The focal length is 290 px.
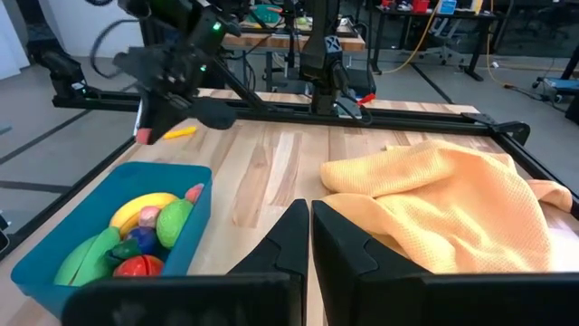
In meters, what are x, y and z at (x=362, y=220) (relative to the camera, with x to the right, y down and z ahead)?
(0.090, 0.070, 0.356)

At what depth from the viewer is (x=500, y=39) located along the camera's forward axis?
4.273 meters

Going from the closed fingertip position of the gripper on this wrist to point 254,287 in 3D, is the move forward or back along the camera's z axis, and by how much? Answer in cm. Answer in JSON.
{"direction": "back", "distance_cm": 7.3}

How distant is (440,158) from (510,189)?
9.1 centimetres

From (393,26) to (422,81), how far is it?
1.191 m

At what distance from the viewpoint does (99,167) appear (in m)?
0.492

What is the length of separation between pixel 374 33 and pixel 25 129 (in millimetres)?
4219

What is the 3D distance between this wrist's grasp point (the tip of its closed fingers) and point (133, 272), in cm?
22.5

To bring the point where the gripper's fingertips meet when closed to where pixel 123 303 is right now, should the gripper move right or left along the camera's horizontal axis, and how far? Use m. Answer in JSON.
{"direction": "left", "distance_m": 0.031}

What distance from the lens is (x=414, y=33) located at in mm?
4270

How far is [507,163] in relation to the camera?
0.419 metres

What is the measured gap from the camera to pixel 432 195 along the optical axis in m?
0.414

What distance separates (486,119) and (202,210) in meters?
0.636

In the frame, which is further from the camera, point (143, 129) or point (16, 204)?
point (16, 204)

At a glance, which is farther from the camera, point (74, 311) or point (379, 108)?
point (379, 108)

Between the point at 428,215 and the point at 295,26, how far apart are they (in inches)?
59.91

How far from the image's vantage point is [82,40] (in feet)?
12.786

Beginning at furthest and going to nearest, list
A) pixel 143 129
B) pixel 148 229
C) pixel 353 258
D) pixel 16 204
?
pixel 16 204
pixel 143 129
pixel 148 229
pixel 353 258

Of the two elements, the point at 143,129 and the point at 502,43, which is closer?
the point at 143,129

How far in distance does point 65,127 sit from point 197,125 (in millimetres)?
2530

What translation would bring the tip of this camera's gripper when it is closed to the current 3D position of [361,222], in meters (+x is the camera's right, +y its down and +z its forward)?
(0.078, 0.054, 0.247)

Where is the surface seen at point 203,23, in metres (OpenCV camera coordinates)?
(-0.109, -0.177, 0.378)

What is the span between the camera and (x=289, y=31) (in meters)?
1.592

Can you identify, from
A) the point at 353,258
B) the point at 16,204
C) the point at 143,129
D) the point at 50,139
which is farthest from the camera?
the point at 50,139

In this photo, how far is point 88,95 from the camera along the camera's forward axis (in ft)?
2.353

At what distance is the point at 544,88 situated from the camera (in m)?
3.361

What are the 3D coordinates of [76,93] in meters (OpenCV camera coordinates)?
(-0.504, -0.163, 0.696)
